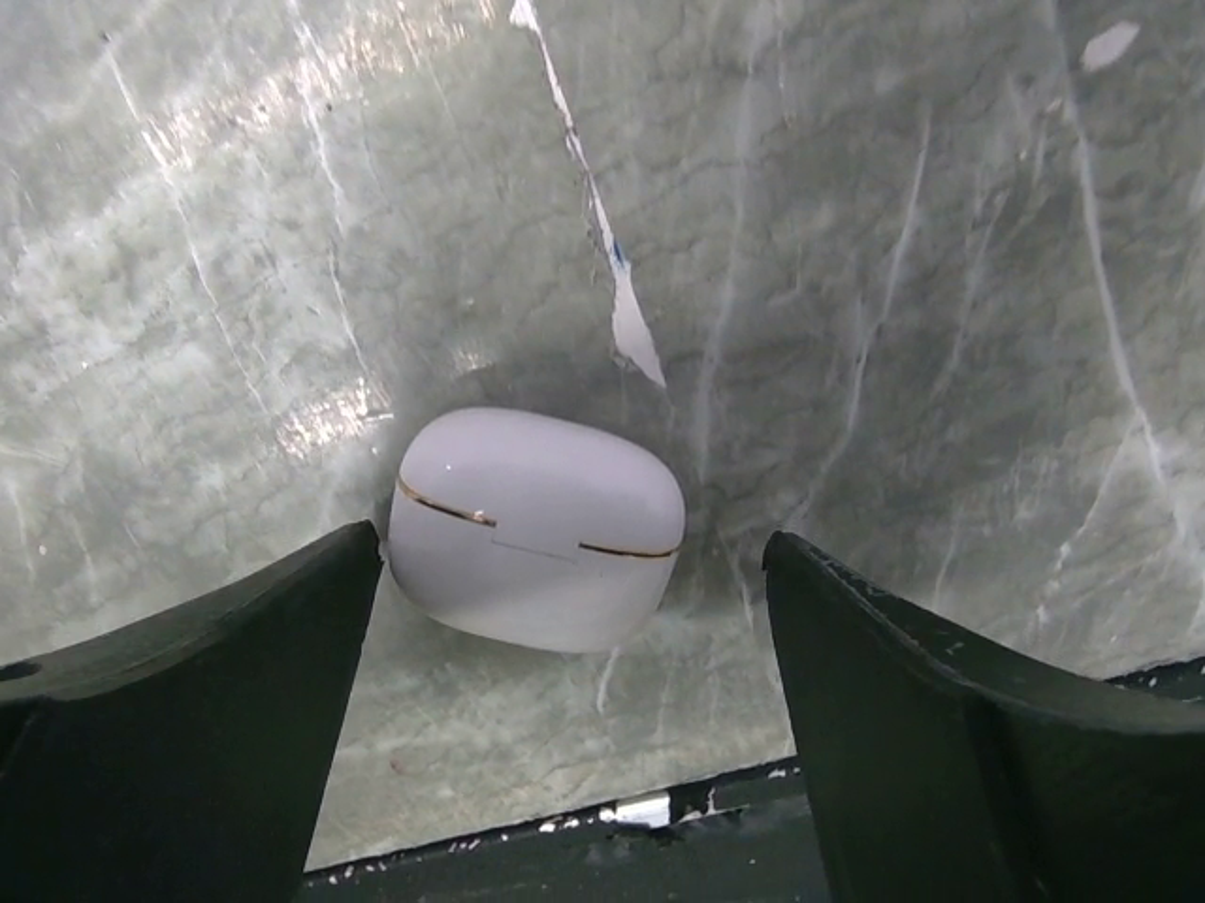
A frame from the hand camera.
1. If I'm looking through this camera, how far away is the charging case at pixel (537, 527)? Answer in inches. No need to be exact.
around 5 inches
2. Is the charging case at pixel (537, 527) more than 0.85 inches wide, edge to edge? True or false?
true
